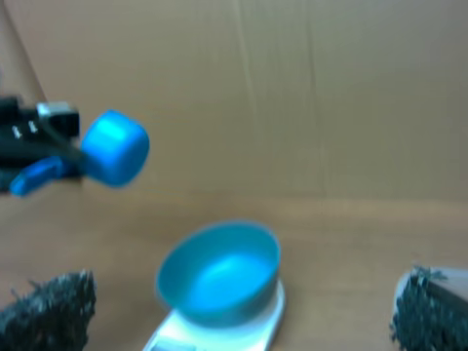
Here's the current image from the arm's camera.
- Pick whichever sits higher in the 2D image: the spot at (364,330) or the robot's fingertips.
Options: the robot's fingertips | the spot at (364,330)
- the robot's fingertips
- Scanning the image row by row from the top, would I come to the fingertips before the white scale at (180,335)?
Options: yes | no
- yes
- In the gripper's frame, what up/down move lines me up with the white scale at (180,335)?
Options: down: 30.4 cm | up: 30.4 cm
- down: 30.4 cm
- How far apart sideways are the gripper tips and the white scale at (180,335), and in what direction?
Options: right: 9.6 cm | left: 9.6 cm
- left: 9.6 cm
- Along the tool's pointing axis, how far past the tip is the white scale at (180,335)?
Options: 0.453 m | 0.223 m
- 0.223 m
